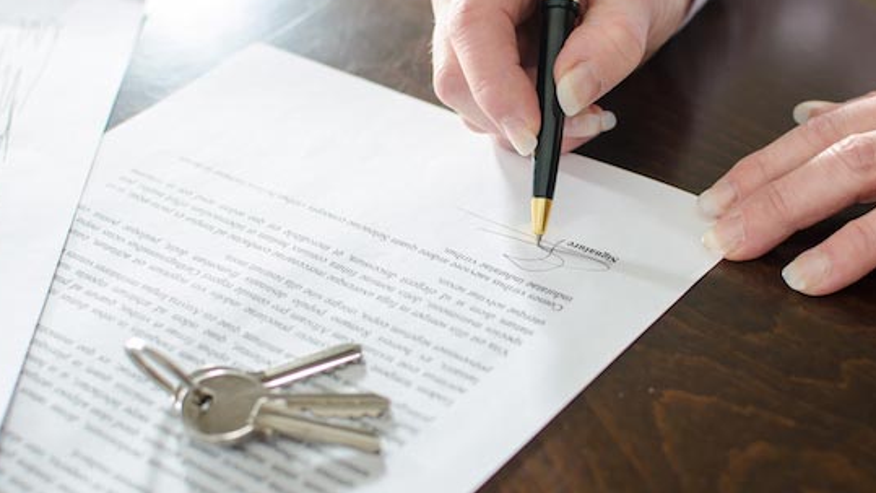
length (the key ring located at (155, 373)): 2.4cm
